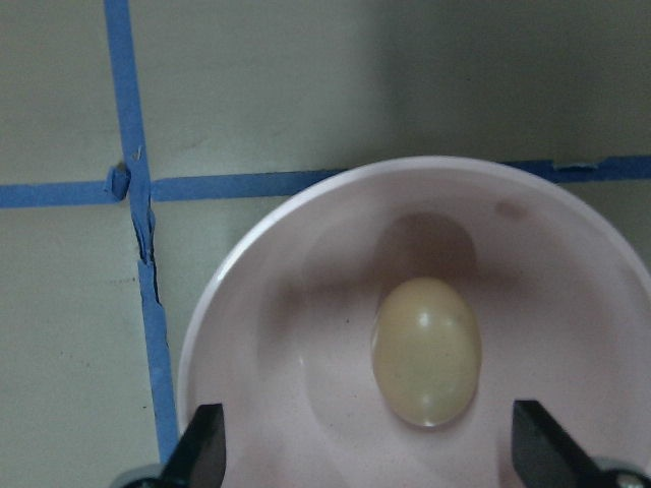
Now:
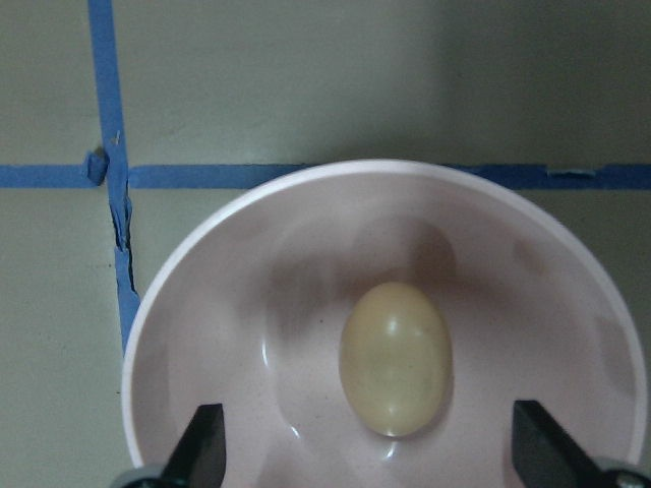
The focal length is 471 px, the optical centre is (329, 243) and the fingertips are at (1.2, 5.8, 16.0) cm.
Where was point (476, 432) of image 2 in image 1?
[505, 418]
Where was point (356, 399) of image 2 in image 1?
[389, 393]
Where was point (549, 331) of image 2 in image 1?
[576, 316]
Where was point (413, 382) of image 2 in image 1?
[446, 372]
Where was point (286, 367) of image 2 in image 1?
[317, 368]
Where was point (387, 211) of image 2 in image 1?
[412, 209]
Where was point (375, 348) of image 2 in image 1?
[407, 342]
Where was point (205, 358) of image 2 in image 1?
[243, 364]
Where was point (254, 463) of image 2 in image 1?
[291, 463]
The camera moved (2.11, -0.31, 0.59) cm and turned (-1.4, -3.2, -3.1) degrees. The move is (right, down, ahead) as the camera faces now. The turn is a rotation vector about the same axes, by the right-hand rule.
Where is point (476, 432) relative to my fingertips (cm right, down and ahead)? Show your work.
In image 1: (505, 418)
Lens distortion: small
Corrected for the turn = (505, 418) rotated by (1.4, 3.2, 3.1) degrees = (524, 419)
Shift in x = 524 - 476 = 48 px
Pixels from centre = 524 - 329 = 195 px
Depth = (focal length * move right - pixels from centre * move ahead) / shift = (471 * 2.11 - 195 * 0.59) / 48 = (993.81 - 115.05) / 48 = 878.76 / 48 = 18.3 cm
Right of the camera = (x - centre x) * depth / focal length = (476 - 329) * 18.3 / 471 = 5.7 cm
Down from the camera = (y - centre y) * depth / focal length = (432 - 243) * 18.3 / 471 = 7.3 cm
Offset = (right, down, depth) - fingertips = (5.7, 7.3, 18.3) - (1.2, 5.8, 16.0) = (4.5, 1.5, 2.3) cm
Between the fingers? no
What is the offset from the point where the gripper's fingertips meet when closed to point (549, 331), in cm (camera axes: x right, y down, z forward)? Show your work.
In image 1: (576, 316)
Lens distortion: small
Corrected for the turn = (576, 316) rotated by (1.4, 3.2, 3.1) degrees = (605, 321)
Shift in x = 605 - 549 = 56 px
Pixels from centre = 605 - 329 = 276 px
Depth = (focal length * move right - pixels from centre * move ahead) / shift = (471 * 2.11 - 276 * 0.59) / 56 = (993.81 - 162.84) / 56 = 830.97 / 56 = 14.8 cm
Right of the camera = (x - centre x) * depth / focal length = (549 - 329) * 14.8 / 471 = 6.9 cm
Down from the camera = (y - centre y) * depth / focal length = (331 - 243) * 14.8 / 471 = 2.8 cm
Offset = (right, down, depth) - fingertips = (6.9, 2.8, 14.8) - (1.2, 5.8, 16.0) = (5.7, -3.0, -1.2) cm
Between the fingers? no
